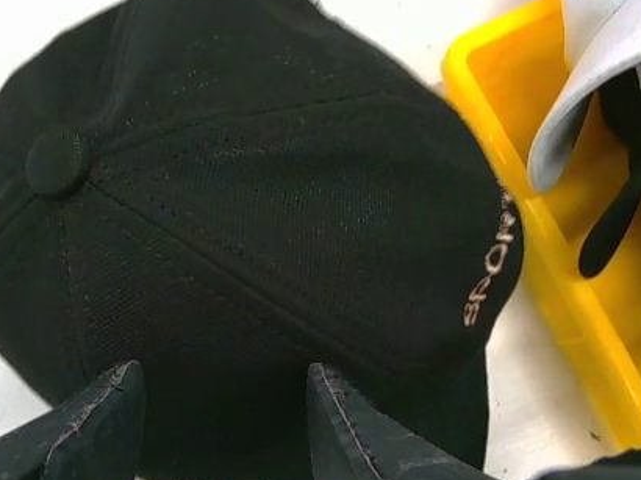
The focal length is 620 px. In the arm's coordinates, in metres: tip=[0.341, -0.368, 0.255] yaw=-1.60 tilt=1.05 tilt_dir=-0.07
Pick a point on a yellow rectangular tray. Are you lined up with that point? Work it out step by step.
Yellow rectangular tray: pixel (547, 263)
Spot straight below the gripper: (222, 378)
Error right in the image ≈ 0.181 m
Error up in the image ≈ 0.071 m
Image right, in the arm's axes = (cos(yaw), sin(yaw)) = (cos(-1.60), sin(-1.60)) = (-0.029, -1.000)
Image up, in the arm's axes = (-sin(yaw), cos(yaw)) = (1.000, -0.029)
Move = error right * image right + error up * image up = 0.181 * (-0.029, -1.000) + 0.071 * (1.000, -0.029) = (0.066, -0.183) m
New position = tip + move = (0.341, -0.368) + (0.066, -0.183) = (0.407, -0.551) m
Distance to move = sqrt(0.066^2 + (-0.183)^2) = 0.195 m
Lined up (within 0.02 m)? 0.195 >= 0.02, so no
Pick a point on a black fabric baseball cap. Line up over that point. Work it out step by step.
Black fabric baseball cap: pixel (227, 193)
Spot straight below the gripper: (222, 378)
Error right in the image ≈ 0.000 m
Error up in the image ≈ 0.045 m
Image right, in the arm's axes = (cos(yaw), sin(yaw)) = (cos(-1.60), sin(-1.60)) = (-0.029, -1.000)
Image up, in the arm's axes = (-sin(yaw), cos(yaw)) = (1.000, -0.029)
Move = error right * image right + error up * image up = 0.000 * (-0.029, -1.000) + 0.045 * (1.000, -0.029) = (0.045, -0.001) m
New position = tip + move = (0.341, -0.368) + (0.045, -0.001) = (0.386, -0.369) m
Distance to move = sqrt(0.045^2 + (-0.001)^2) = 0.045 m
Lined up before moving (within 0.02 m)? 0.045 >= 0.02, so no
